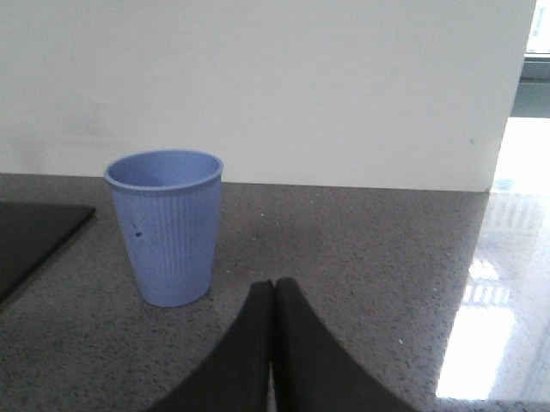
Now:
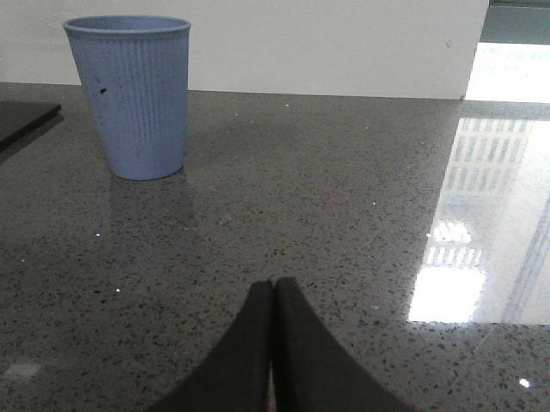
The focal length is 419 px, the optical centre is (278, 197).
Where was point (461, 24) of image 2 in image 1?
[485, 123]
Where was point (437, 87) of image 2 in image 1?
[462, 180]
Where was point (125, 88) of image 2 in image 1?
[159, 233]
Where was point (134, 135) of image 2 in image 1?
[165, 270]
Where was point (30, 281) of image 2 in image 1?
out of view
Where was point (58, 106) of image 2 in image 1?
[93, 210]
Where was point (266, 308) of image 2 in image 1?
on the gripper
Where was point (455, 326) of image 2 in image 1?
out of view
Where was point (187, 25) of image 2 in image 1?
[220, 170]
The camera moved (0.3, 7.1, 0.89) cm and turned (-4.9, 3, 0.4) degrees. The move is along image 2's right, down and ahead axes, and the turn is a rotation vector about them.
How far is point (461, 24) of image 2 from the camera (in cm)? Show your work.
Same point in image 1: (485, 123)
Lens distortion: small
Corrected for the turn = (485, 123) rotated by (4.9, -3, -0.4) degrees = (461, 86)
Parallax in y = 86 - 24 = 62 px
Pixels from centre = 86 - 197 = -111 px
Depth = (focal length * move down - pixels from centre * move ahead) / parallax = (419 * 7.1 - (-111) * 0.89) / 62 = (2974.9 - (-98.79)) / 62 = 3073.69 / 62 = 49.6 cm
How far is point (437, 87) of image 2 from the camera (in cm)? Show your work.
Same point in image 1: (462, 180)
Lens distortion: small
Corrected for the turn = (462, 180) rotated by (4.9, -3, -0.4) degrees = (437, 143)
Parallax in y = 143 - 87 = 56 px
Pixels from centre = 143 - 197 = -54 px
Depth = (focal length * move down - pixels from centre * move ahead) / parallax = (419 * 7.1 - (-54) * 0.89) / 56 = (2974.9 - (-48.06)) / 56 = 3022.96 / 56 = 54.0 cm
